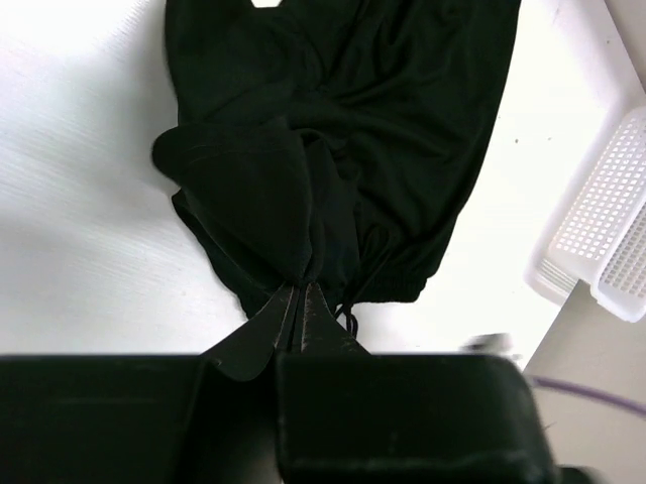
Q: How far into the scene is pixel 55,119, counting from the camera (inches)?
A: roughly 11.5 in
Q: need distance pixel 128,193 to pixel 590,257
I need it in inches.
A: roughly 25.5 in
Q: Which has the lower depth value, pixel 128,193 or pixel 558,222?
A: pixel 128,193
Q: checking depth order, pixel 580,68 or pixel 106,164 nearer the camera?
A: pixel 106,164
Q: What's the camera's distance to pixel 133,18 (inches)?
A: roughly 11.5 in
